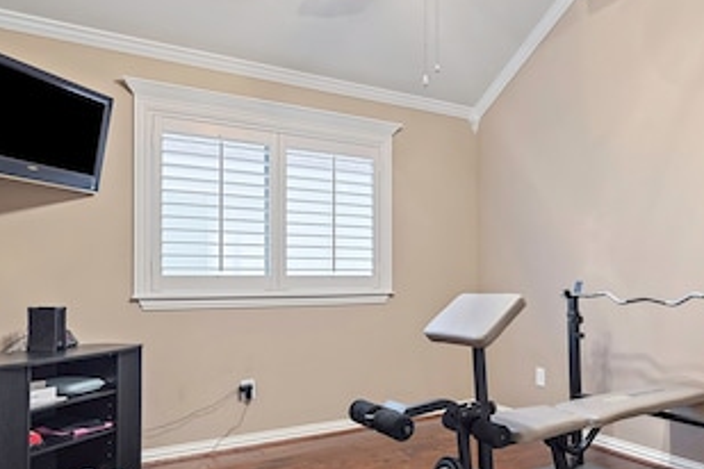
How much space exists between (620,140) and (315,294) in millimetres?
2152

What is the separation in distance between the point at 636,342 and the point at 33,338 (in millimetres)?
3012

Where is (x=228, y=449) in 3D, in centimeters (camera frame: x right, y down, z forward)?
(-68, 129, 354)

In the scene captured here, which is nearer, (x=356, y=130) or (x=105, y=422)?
(x=105, y=422)

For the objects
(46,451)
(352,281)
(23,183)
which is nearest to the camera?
(46,451)

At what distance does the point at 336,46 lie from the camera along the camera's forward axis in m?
3.77

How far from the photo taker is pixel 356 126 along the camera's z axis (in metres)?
4.05

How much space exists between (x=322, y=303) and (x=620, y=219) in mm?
1989

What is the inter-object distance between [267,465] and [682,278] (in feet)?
8.06

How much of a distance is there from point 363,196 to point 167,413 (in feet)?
5.87

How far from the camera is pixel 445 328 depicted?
210 centimetres

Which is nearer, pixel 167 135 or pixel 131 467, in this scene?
pixel 131 467

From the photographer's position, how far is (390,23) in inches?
145

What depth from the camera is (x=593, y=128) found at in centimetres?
328

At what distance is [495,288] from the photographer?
414 centimetres

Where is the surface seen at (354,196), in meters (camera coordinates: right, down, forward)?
(0.07, -0.25, 4.04)

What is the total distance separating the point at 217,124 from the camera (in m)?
3.73

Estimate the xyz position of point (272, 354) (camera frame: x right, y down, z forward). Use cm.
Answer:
(-45, 76, 374)

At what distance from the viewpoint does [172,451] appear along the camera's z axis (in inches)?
136

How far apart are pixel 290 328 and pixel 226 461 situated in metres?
0.86

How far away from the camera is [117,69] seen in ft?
11.8

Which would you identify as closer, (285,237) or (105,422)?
(105,422)

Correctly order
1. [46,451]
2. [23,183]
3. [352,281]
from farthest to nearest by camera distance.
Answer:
1. [352,281]
2. [23,183]
3. [46,451]
